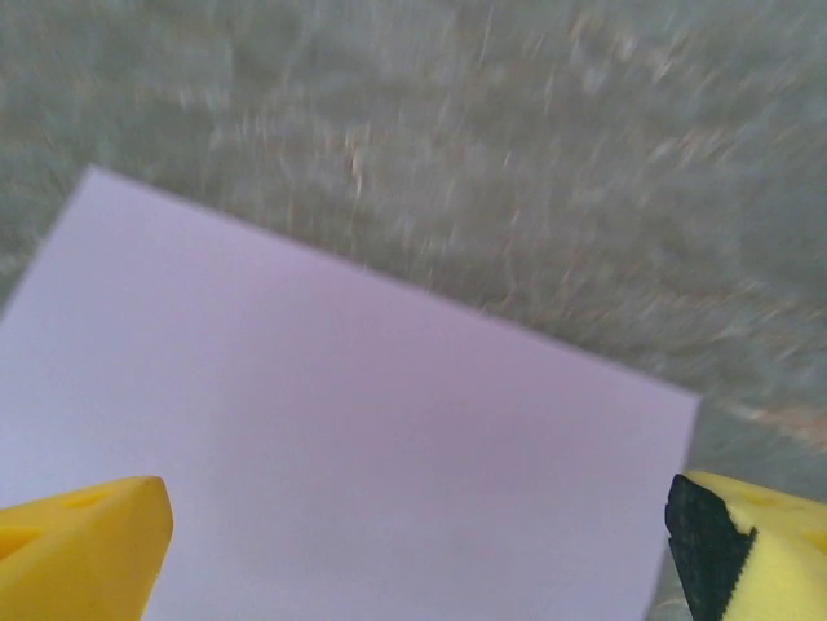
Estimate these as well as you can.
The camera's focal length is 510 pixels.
**Where is the thin pale lilac paper sheet located at 375,452 left-right relative to the gripper fingers, and how far? (Unit: mm) Roughly is fine.**
left: 11

